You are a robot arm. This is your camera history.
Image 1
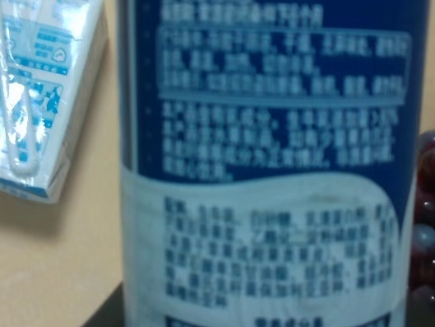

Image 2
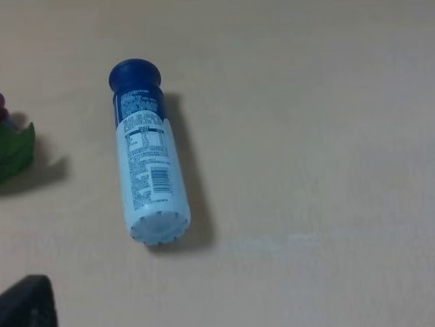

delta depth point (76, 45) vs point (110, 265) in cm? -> By about 18 cm.
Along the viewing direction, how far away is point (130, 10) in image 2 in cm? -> Approximately 62 cm.
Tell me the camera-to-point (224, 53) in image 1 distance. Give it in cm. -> 7 cm from the camera.
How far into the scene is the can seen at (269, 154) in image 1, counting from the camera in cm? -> About 7 cm from the camera.
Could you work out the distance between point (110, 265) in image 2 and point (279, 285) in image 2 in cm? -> My estimate is 13 cm.
